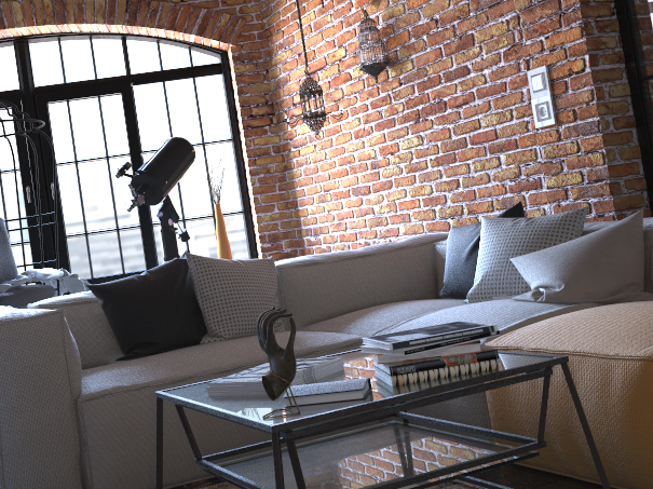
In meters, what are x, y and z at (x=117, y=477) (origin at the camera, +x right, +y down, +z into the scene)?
(-0.67, 0.75, 3.08)

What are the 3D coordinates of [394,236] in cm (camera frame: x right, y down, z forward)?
(38, -5, 548)

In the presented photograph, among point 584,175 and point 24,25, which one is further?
point 24,25

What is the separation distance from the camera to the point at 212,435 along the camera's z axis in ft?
10.6

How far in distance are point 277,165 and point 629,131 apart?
9.77ft

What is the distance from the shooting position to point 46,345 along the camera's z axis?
2994mm

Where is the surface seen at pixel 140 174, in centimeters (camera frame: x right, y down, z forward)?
(-108, -41, 547)

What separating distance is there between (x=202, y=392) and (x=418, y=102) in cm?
294

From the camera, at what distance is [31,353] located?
9.72 feet

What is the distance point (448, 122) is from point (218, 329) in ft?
5.89

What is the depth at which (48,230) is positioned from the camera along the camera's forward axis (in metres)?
6.53

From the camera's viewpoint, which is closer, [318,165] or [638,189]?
[638,189]

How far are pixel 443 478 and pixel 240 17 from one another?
193 inches

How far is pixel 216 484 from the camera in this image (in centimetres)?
318

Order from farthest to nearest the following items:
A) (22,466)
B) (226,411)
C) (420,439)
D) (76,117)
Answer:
1. (76,117)
2. (22,466)
3. (420,439)
4. (226,411)

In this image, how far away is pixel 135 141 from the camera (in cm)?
666

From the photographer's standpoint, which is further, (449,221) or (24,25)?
(24,25)

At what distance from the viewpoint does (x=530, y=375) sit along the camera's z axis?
2.25 meters

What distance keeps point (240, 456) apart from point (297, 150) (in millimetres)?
3356

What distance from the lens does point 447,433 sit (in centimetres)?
261

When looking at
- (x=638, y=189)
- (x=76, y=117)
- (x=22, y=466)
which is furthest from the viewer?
(x=76, y=117)

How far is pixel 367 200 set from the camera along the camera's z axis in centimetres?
567

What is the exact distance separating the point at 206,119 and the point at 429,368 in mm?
42648
